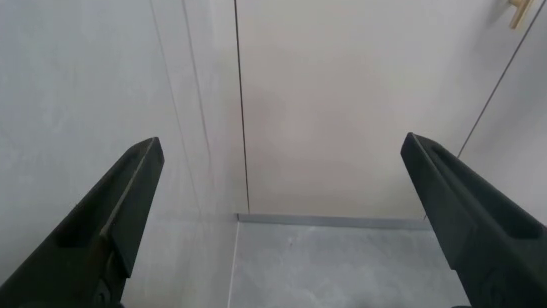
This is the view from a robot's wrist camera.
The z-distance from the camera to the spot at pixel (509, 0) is 47cm.
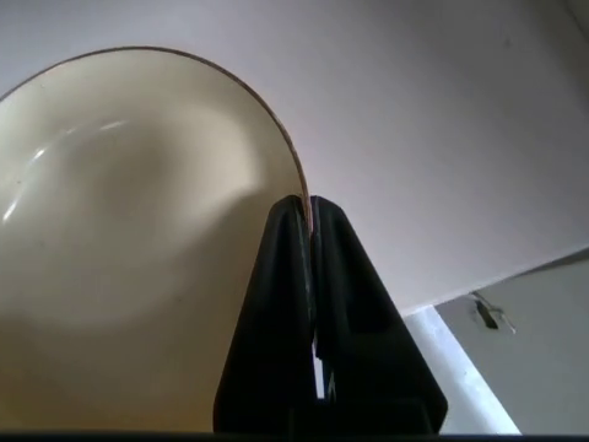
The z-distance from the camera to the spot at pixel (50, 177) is 18cm.
